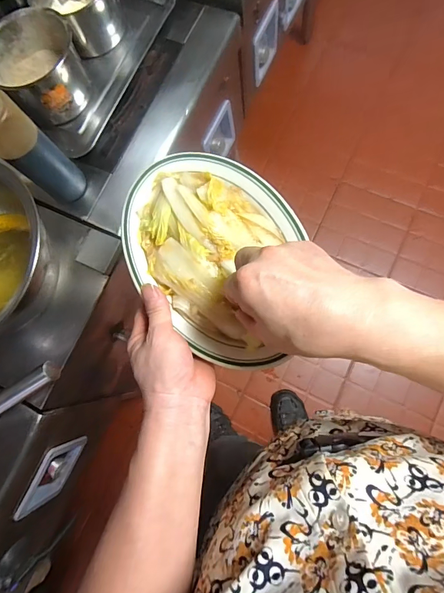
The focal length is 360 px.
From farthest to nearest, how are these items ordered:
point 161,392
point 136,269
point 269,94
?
point 269,94 > point 136,269 > point 161,392

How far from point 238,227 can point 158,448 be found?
0.22 meters

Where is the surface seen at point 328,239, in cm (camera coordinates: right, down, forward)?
(40.3, -21.8, 139.7)

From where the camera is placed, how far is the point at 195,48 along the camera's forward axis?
682mm

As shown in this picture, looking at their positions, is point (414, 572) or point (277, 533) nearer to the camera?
point (414, 572)

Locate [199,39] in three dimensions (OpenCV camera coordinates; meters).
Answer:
(-0.043, -0.499, 0.684)

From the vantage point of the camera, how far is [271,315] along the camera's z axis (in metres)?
0.26

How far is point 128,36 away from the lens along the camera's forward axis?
0.69m

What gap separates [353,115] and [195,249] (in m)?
1.36

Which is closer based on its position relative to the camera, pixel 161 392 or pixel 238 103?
pixel 161 392

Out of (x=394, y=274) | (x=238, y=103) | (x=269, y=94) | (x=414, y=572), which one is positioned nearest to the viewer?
(x=414, y=572)

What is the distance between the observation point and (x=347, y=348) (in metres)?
0.25

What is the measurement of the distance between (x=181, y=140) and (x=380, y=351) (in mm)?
610

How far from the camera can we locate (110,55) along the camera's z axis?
698 mm

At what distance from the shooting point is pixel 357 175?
1.41 meters

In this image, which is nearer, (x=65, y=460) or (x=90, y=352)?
(x=90, y=352)

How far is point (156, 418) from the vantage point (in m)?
0.33

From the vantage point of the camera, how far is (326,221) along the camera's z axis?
1.40 m

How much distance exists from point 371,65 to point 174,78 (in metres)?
1.14

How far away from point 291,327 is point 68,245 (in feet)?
1.70

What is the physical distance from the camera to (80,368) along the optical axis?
0.62 metres

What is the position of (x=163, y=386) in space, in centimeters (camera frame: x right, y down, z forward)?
(-5.3, 8.0, 32.7)

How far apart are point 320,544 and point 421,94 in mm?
1652
